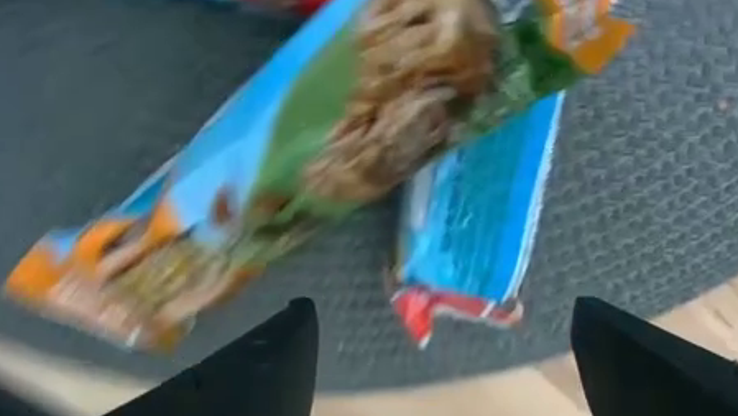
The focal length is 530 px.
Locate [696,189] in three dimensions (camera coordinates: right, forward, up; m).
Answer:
(0.087, 0.136, 0.005)

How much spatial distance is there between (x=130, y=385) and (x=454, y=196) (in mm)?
110

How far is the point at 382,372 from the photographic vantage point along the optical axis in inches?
6.10

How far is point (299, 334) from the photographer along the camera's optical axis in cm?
9.0

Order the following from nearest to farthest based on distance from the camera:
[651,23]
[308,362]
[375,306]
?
[308,362] < [651,23] < [375,306]

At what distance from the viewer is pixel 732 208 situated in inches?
5.42

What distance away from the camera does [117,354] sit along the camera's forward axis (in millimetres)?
153

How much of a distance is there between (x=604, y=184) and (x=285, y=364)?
96 millimetres

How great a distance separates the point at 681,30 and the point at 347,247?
97 millimetres

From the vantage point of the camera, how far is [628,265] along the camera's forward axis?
14.3cm

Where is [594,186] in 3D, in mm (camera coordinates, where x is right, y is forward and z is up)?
(59, 136, 6)

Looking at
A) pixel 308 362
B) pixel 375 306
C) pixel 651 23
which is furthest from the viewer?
pixel 375 306

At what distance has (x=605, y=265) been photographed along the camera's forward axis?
14.3cm

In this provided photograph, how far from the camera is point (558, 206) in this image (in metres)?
0.14

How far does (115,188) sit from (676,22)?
0.462 ft

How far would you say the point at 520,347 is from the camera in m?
0.15

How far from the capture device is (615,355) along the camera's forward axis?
0.277ft

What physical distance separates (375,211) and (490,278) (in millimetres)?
34

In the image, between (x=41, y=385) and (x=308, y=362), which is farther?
(x=41, y=385)

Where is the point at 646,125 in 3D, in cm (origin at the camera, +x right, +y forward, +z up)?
(7.0, 13.1, 2.1)

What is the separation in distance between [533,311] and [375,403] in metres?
0.06

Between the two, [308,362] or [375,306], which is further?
[375,306]

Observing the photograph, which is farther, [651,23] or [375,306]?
[375,306]
